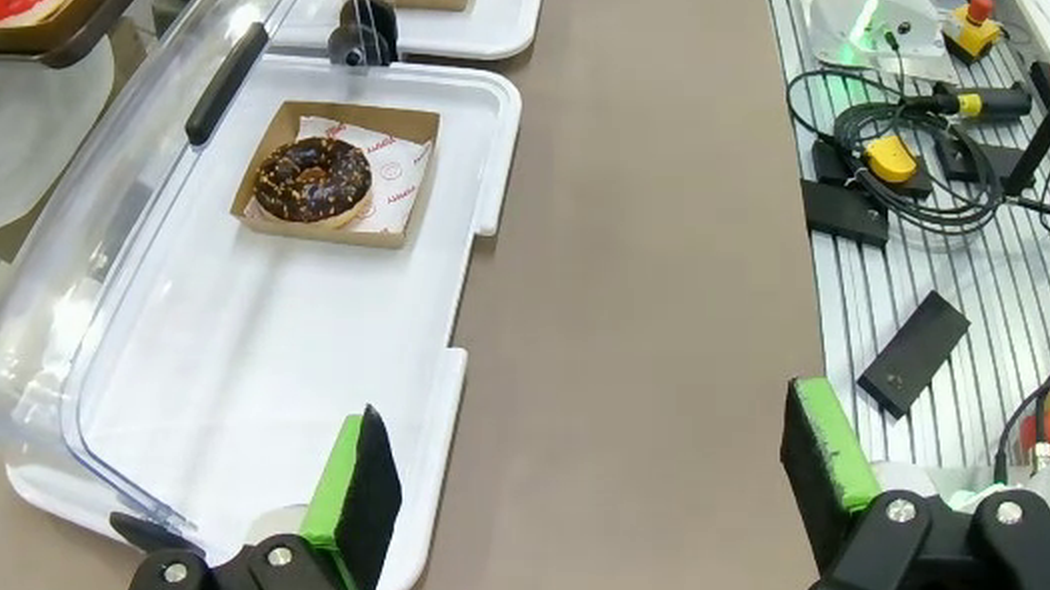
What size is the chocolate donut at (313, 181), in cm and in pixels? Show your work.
True span ≈ 9.1 cm
Opposite edges: (257, 177), (371, 182)
Apparent span = √((371 - 257)² + (182 - 177)²) = 114 px
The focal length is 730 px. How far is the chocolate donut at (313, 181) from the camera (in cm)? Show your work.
Depth = focal length × true span / apparent span = 730 × 9.1 / 114 = 58.3 cm
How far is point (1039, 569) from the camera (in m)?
0.068
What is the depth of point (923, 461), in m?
0.568
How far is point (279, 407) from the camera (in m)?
0.454
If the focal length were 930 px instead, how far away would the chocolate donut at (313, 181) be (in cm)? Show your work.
Depth = focal length × true span / apparent span = 930 × 9.1 / 114 = 74.2 cm
